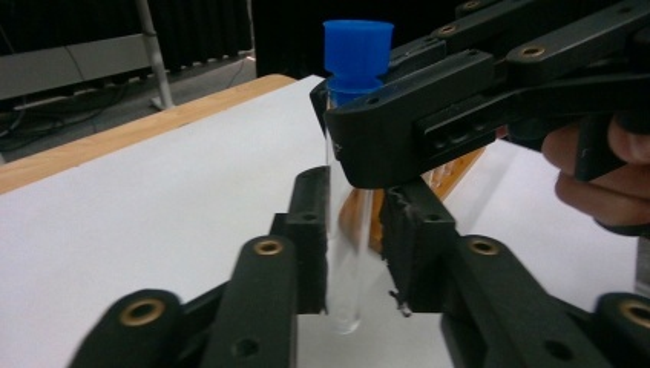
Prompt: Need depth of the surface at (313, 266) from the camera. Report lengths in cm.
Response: 7.9 cm

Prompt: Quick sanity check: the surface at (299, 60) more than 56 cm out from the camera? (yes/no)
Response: Yes

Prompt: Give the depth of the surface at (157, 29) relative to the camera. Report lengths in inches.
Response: 79.1 in

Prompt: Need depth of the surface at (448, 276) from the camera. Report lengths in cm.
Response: 7.3 cm

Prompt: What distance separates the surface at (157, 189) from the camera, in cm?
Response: 34.2 cm

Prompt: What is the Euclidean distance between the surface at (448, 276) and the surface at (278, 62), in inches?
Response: 59.5 in

